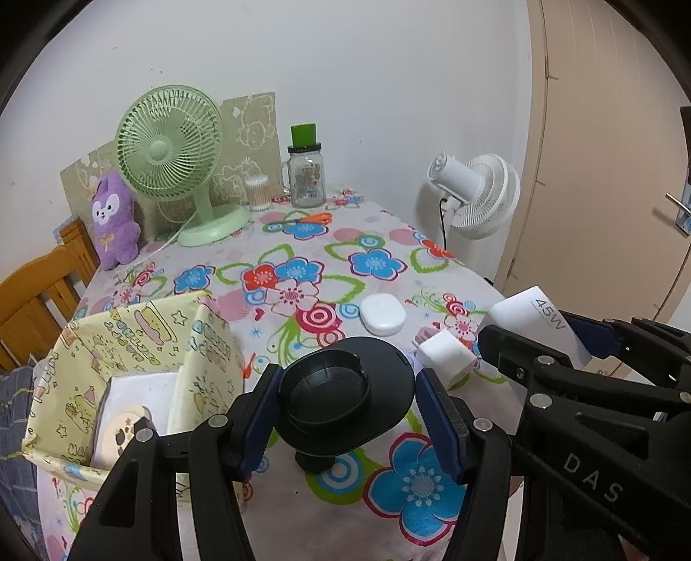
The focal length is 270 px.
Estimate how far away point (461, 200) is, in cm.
69.7
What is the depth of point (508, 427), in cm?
18.8
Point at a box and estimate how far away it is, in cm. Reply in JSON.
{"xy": [130, 345], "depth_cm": 19.2}
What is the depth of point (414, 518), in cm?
14.0
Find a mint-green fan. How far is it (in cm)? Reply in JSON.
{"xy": [173, 147], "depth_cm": 29.6}
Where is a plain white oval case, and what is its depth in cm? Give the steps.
Pixel: (382, 313)
Endpoints: (362, 322), (403, 306)
Size in the image = sqrt((403 - 362)**2 + (322 - 306)**2) = 44 px
Real size ~ 4.8 cm
Depth = focal length * real size / size in the image = 270 * 4.8 / 44 = 29.5 cm
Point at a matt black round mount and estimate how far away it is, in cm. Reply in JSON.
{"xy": [341, 397], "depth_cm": 11.3}
